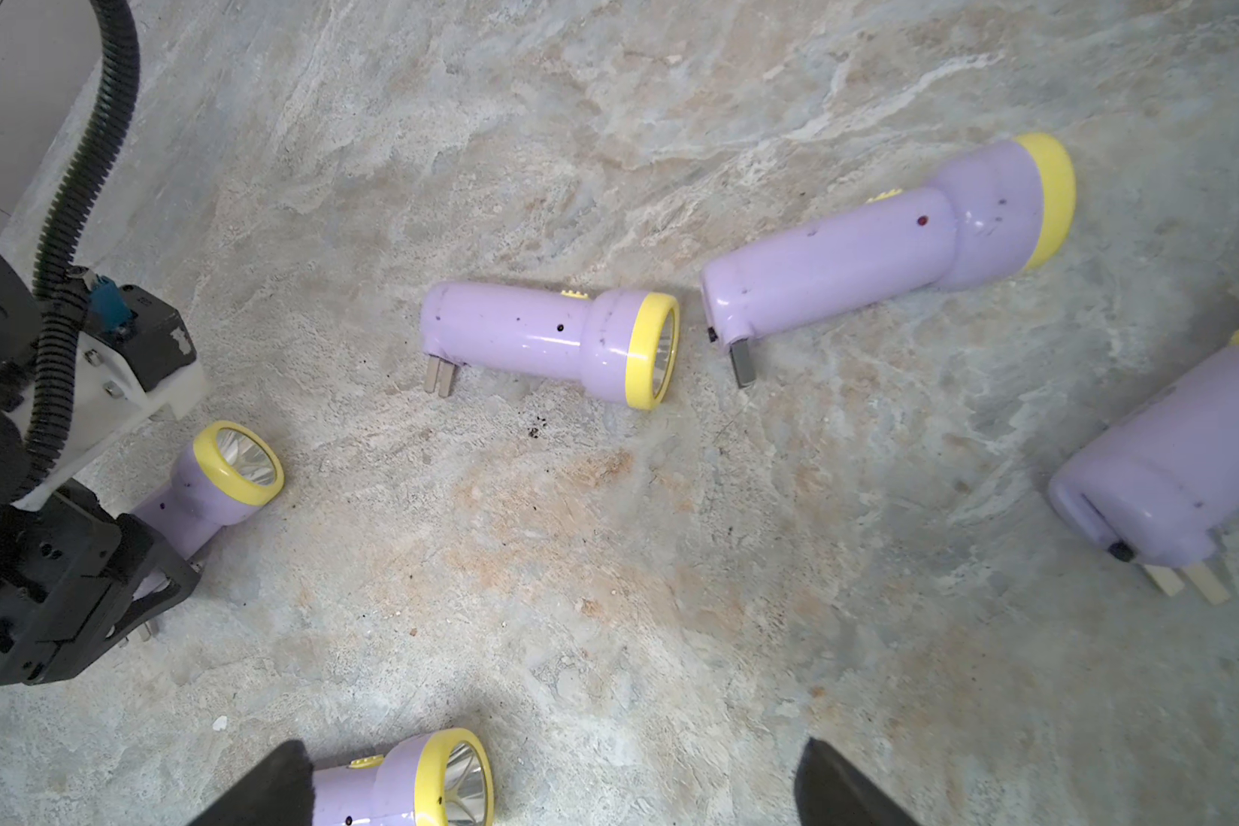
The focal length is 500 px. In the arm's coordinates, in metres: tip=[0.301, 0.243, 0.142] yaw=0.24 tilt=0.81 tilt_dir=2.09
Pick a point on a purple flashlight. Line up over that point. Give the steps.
Purple flashlight: pixel (982, 226)
Going straight down, the gripper lands at: (633, 697)
Offset right in the image ≈ 0.137 m
Offset up in the image ≈ 0.156 m
Image right, in the arm's axes = (cos(yaw), sin(yaw)) = (cos(0.24), sin(0.24)) = (0.971, 0.238)
Image up, in the arm's axes = (-sin(yaw), cos(yaw)) = (-0.238, 0.971)
Move = offset right * image right + offset up * image up = 0.137 * (0.971, 0.238) + 0.156 * (-0.238, 0.971) = (0.096, 0.184) m
Target = tip + move = (0.301, 0.243) + (0.096, 0.184) = (0.397, 0.427) m
Length of the move = sqrt(0.096^2 + 0.184^2) = 0.208 m
Already lined up (within 0.02 m)? 0.208 >= 0.02, so no
